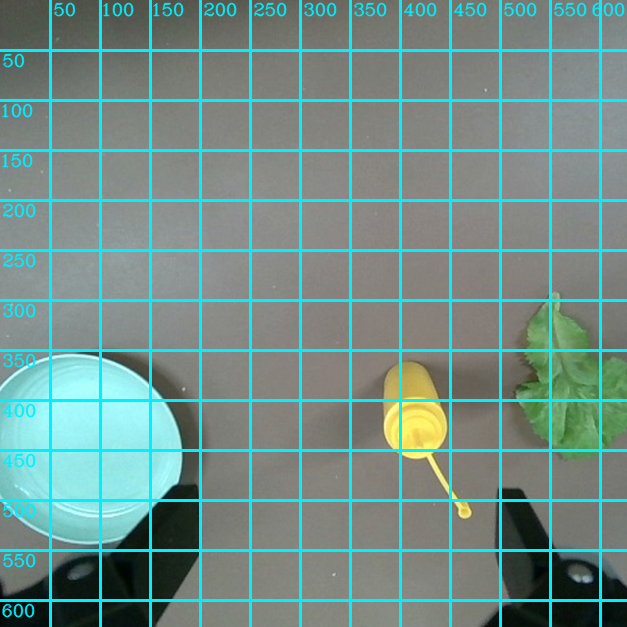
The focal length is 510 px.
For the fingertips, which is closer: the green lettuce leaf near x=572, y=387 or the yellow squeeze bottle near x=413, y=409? yellow squeeze bottle
